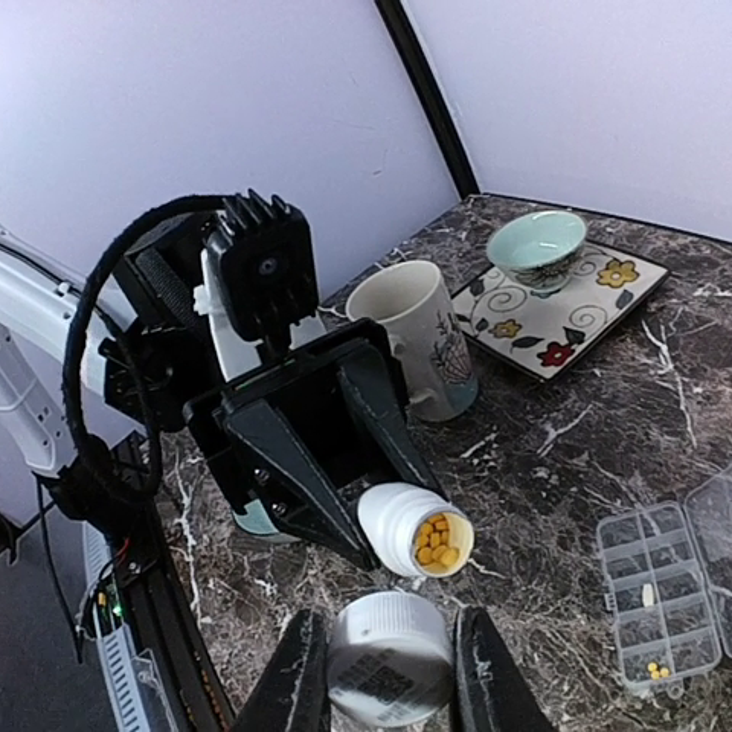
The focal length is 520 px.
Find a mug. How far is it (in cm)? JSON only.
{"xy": [427, 334], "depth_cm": 44.3}
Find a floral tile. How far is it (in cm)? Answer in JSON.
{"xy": [536, 331], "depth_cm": 54.0}
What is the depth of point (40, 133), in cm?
54.1
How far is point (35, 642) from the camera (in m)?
0.489
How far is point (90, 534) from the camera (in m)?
0.606
